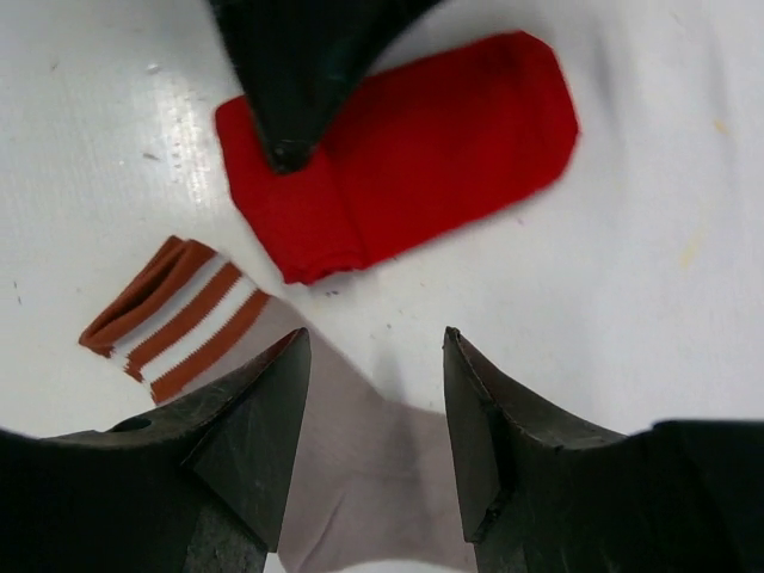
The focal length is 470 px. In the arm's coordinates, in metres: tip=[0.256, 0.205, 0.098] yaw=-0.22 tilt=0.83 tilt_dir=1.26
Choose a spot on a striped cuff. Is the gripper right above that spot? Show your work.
Striped cuff: pixel (189, 305)
Going straight down, the gripper lands at: (365, 311)
Error right in the picture ~ -0.085 m
Error up in the picture ~ 0.005 m
Picture right, in the arm's axes = (cos(yaw), sin(yaw)) = (cos(-0.22), sin(-0.22)) = (0.976, -0.218)
Picture up, in the arm's axes = (-sin(yaw), cos(yaw)) = (0.218, 0.976)
Move = error right * picture right + error up * picture up = -0.085 * (0.976, -0.218) + 0.005 * (0.218, 0.976) = (-0.082, 0.023) m
New position = tip + move = (0.256, 0.205) + (-0.082, 0.023) = (0.174, 0.228) m
Length of the move = sqrt((-0.082)**2 + 0.023**2) = 0.085 m
Lined up (within 0.02 m)? 0.085 >= 0.02, so no
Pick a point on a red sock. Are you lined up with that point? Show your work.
Red sock: pixel (447, 137)
Going straight down, the gripper lands at: (365, 311)
Error right in the picture ~ 0.039 m
Error up in the picture ~ 0.087 m
Picture right, in the arm's axes = (cos(yaw), sin(yaw)) = (cos(-0.22), sin(-0.22)) = (0.976, -0.218)
Picture up, in the arm's axes = (-sin(yaw), cos(yaw)) = (0.218, 0.976)
Move = error right * picture right + error up * picture up = 0.039 * (0.976, -0.218) + 0.087 * (0.218, 0.976) = (0.057, 0.076) m
New position = tip + move = (0.256, 0.205) + (0.057, 0.076) = (0.313, 0.281) m
Length of the move = sqrt(0.057**2 + 0.076**2) = 0.095 m
Lined up (within 0.02 m)? 0.095 >= 0.02, so no
